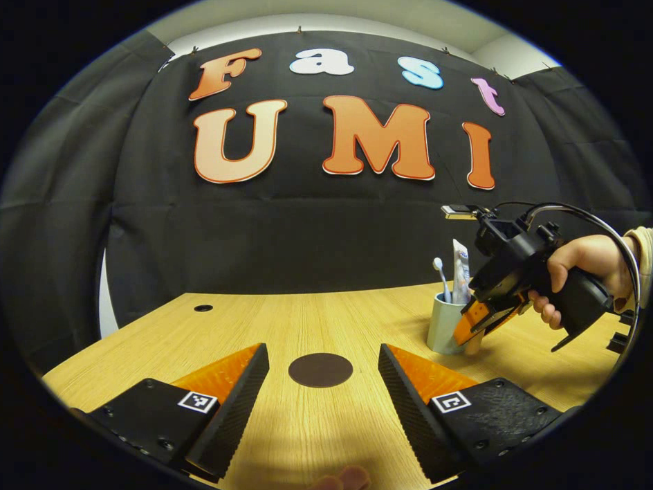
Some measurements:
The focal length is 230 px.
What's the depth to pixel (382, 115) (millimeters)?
615 millimeters, roughly.
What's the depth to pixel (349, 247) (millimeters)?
688 millimeters, roughly.
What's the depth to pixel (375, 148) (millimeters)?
633 millimeters, roughly.
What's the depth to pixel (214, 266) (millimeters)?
645 millimeters, roughly.
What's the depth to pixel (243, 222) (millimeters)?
635 millimeters, roughly.
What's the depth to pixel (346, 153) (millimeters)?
627 millimeters, roughly.
